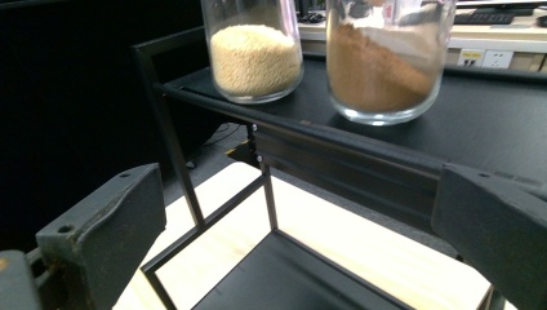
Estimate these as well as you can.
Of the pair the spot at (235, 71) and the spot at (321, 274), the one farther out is the spot at (321, 274).
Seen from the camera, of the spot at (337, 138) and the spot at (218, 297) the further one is the spot at (218, 297).
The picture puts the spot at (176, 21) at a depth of 117.0 centimetres.
